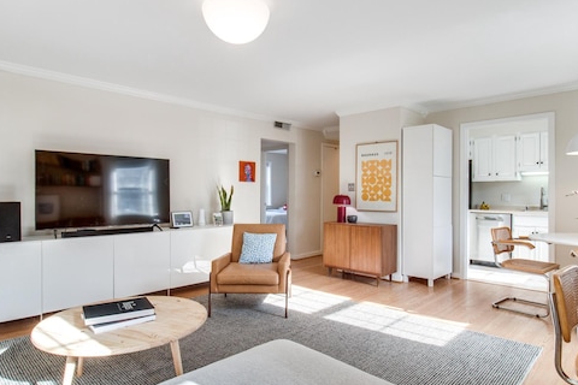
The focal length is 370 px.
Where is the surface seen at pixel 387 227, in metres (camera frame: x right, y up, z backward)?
(1.27, -0.46, -4.68)

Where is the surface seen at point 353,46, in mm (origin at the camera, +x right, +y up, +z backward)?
(541, 1221, -3094)

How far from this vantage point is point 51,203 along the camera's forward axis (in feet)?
11.7

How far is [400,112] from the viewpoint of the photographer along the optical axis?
482 centimetres

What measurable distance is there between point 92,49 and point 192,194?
214 cm

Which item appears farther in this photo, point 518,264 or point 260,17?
point 518,264

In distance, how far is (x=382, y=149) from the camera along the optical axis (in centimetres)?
498

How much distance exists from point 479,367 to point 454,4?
241 cm

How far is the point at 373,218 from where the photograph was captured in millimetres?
5131

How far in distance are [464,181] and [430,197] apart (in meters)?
0.71

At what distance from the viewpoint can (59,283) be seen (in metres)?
3.39

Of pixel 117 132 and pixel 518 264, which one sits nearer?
pixel 518 264

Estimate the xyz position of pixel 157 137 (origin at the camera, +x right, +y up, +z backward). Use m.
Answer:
(-1.64, 0.68, -4.59)

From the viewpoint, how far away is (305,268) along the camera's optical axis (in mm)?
5638

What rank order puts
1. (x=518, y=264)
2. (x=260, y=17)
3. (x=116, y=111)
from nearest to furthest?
(x=260, y=17) < (x=518, y=264) < (x=116, y=111)

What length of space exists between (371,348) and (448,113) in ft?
12.0

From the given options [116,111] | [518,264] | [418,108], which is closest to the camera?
[518,264]

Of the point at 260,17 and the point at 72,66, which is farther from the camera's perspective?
the point at 72,66

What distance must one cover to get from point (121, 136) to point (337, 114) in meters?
3.02

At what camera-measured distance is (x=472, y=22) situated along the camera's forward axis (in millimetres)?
2650

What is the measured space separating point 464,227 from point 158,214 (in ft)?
12.9

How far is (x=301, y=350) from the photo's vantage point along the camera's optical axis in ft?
5.20

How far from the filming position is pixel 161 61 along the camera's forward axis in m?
3.48
